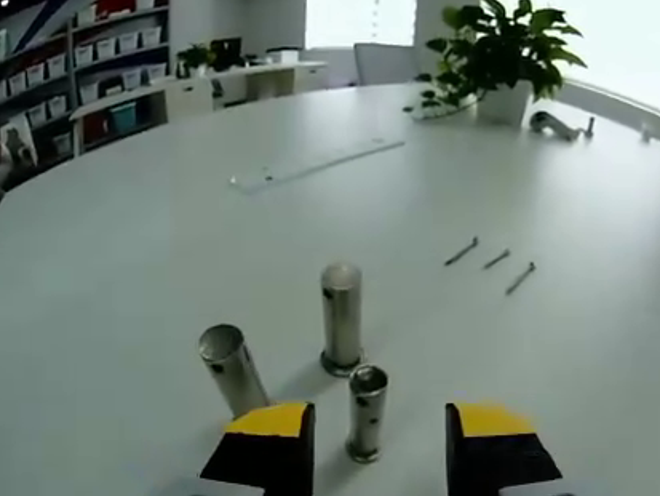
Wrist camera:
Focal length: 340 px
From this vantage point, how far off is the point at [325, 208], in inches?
It's 13.7 inches away.
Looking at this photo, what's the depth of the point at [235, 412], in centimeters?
14.1 centimeters.
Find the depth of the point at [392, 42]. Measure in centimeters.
The point at [392, 42] sits about 281.8 centimeters away.
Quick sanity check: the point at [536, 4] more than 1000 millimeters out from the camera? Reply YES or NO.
YES
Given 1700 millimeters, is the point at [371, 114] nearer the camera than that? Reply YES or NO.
YES
